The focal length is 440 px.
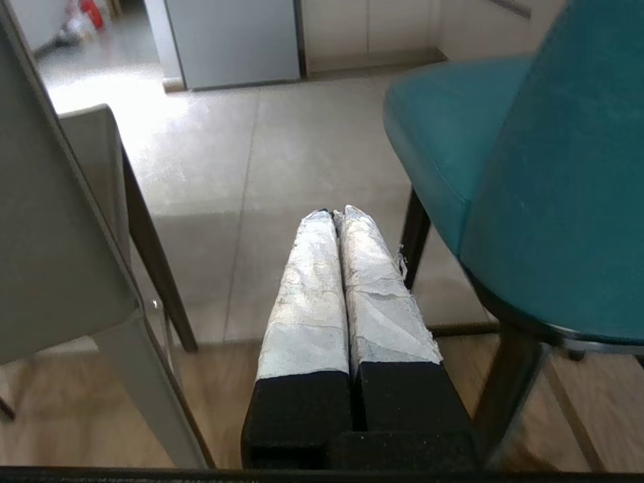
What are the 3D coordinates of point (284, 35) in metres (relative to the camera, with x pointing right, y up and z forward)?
(-0.190, 1.021, 2.165)

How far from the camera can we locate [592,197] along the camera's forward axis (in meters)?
0.219

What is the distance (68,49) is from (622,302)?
3.967 metres

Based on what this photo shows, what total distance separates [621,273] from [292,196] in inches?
48.79

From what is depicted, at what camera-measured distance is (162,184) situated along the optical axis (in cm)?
154.9

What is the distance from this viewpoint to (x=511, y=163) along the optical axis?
0.815 ft

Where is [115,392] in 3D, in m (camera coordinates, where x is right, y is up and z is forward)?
(-0.429, -0.315, 0.875)

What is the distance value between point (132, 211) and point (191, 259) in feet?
1.840

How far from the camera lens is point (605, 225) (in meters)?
0.225

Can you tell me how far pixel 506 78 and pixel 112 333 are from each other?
45.4 centimetres

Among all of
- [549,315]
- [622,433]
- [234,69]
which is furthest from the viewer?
[234,69]

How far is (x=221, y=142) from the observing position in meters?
1.795

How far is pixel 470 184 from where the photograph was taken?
12.76 inches

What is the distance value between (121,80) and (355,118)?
1553 mm

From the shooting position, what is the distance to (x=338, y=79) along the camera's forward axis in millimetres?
2300

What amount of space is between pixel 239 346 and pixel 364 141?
41.30 inches

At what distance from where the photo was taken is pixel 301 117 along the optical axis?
6.383 ft

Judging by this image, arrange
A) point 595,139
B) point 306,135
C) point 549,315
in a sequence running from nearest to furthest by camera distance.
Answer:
point 595,139
point 549,315
point 306,135

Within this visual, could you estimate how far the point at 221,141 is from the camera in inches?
71.11

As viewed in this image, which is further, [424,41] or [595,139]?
[424,41]

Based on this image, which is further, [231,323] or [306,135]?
[306,135]

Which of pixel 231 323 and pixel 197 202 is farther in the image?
pixel 197 202

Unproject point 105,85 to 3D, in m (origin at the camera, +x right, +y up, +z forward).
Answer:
(-1.276, 0.920, 2.501)
